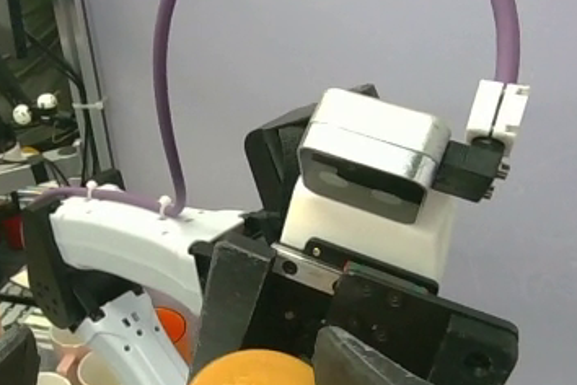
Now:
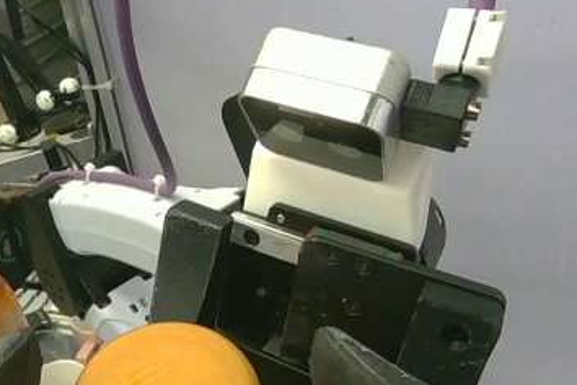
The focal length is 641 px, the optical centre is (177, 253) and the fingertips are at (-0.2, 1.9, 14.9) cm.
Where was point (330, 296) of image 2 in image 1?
[361, 323]
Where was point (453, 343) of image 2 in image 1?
[476, 369]
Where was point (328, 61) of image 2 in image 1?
[379, 121]
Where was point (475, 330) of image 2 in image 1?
[495, 358]
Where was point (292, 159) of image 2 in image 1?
[332, 200]
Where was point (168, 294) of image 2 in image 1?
[216, 317]
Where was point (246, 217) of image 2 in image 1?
[285, 249]
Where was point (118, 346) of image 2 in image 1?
[214, 369]
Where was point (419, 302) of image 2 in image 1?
[448, 333]
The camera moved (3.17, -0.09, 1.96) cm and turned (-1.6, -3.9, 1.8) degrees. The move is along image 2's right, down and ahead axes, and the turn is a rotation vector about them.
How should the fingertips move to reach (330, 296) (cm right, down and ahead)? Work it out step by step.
Match in image 1: (361, 323)
Lens distortion: small
With the camera's turn undone = (361, 323) rotated by (1.6, 3.9, -1.8) degrees = (411, 300)
Parallax in x = 411 - 330 = 81 px
Pixels from centre = 411 - 177 = 234 px
Depth = (focal length * move right - pixels from centre * move ahead) / parallax = (641 * 3.17 - 234 * 1.96) / 81 = (2031.97 - 458.64) / 81 = 1573.33 / 81 = 19.4 cm
Right of the camera = (x - centre x) * depth / focal length = (330 - 177) * 19.4 / 641 = 4.6 cm
Down from the camera = (y - centre y) * depth / focal length = (296 - 253) * 19.4 / 641 = 1.3 cm
Offset = (right, down, depth) - fingertips = (4.6, 1.3, 19.4) - (-0.2, 1.9, 14.9) = (4.8, -0.6, 4.5) cm
Would closing now pinch that exact spot? no
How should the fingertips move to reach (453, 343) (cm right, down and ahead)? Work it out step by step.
Match in image 1: (476, 369)
Lens distortion: small
With the camera's turn undone = (476, 369) rotated by (1.6, 3.9, -1.8) degrees = (533, 344)
Parallax in x = 533 - 453 = 80 px
Pixels from centre = 533 - 177 = 356 px
Depth = (focal length * move right - pixels from centre * move ahead) / parallax = (641 * 3.17 - 356 * 1.96) / 80 = (2031.97 - 697.76) / 80 = 1334.21 / 80 = 16.7 cm
Right of the camera = (x - centre x) * depth / focal length = (453 - 177) * 16.7 / 641 = 7.2 cm
Down from the camera = (y - centre y) * depth / focal length = (343 - 253) * 16.7 / 641 = 2.3 cm
Offset = (right, down, depth) - fingertips = (7.2, 2.3, 16.7) - (-0.2, 1.9, 14.9) = (7.4, 0.4, 1.8) cm
Would closing now pinch that exact spot? no
